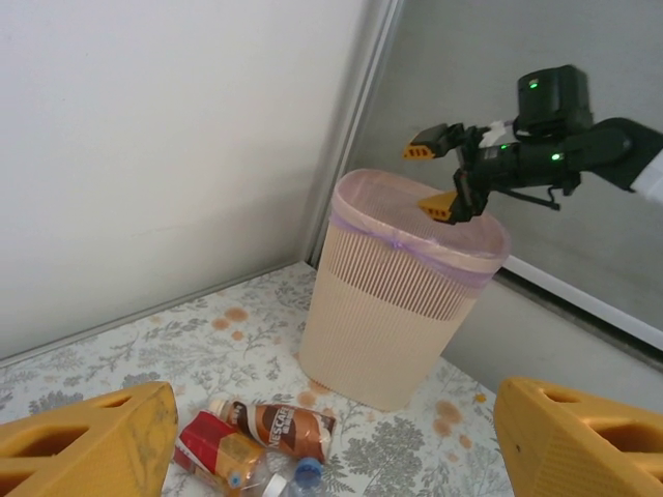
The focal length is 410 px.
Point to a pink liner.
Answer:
[373,212]

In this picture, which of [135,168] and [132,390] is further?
[135,168]

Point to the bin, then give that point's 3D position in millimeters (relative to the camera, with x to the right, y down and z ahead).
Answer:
(383,312), at (75, 84, 541)

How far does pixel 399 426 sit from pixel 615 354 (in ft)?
1.42

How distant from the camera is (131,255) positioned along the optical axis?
2.176 feet

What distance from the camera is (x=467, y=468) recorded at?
0.58 m

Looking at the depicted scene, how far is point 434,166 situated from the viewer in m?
0.84

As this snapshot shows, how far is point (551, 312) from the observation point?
0.78 meters

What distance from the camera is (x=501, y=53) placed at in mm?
722

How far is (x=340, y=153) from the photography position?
911 millimetres

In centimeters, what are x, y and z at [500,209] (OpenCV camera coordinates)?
(33.4, -7.5, 78.1)

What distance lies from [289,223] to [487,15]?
1.872ft

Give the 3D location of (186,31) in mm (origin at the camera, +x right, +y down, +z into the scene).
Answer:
(-192, -298, 554)

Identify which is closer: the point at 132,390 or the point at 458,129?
the point at 132,390

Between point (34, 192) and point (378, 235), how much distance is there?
0.43 metres

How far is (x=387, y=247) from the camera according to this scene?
0.49m

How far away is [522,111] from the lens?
456mm

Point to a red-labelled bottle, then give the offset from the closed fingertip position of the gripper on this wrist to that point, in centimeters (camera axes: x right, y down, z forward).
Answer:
(219,456), offset (-12.0, 19.2, 35.0)

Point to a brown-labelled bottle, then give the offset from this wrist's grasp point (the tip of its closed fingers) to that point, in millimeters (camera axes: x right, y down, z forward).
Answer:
(281, 425), offset (-58, 182, 406)

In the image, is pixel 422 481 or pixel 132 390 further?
pixel 422 481

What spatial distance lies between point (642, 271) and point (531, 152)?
39.6cm
